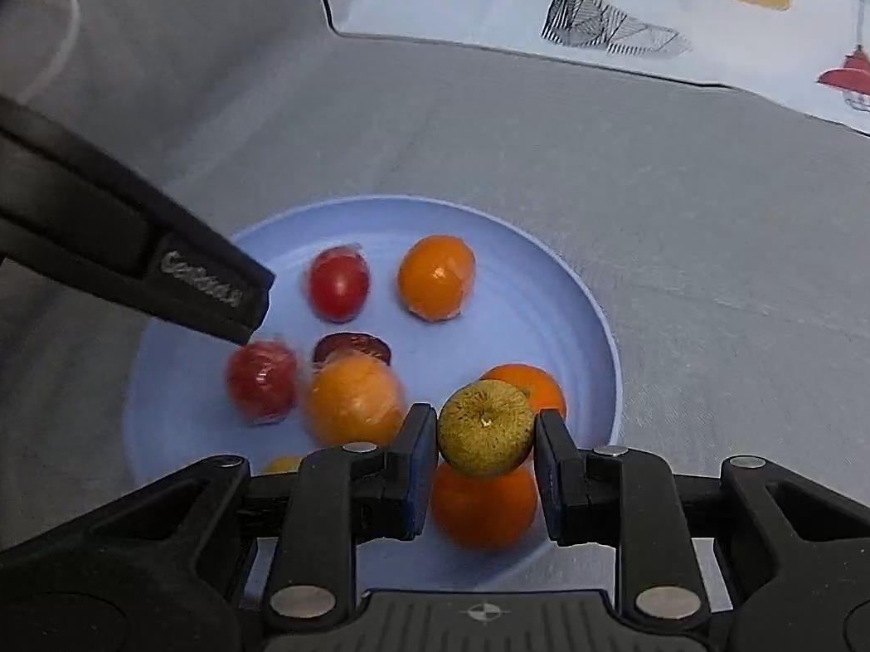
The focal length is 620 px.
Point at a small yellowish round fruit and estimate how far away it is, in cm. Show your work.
Pixel: (485, 422)
Endpoints: (486, 380), (486, 478)
Size in the image = 478 − 380 = 98 px
Real size ≈ 2.2 cm
Distance from the camera = focal length × real size / size in the image = 620 × 2.2 / 98 = 13.9 cm
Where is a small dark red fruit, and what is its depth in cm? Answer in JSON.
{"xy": [260, 373], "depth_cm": 23.0}
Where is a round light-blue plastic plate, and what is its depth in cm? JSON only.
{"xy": [527, 309], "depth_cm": 27.6}
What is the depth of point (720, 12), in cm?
47.8
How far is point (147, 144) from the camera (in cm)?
32.0
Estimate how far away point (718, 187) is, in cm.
35.8
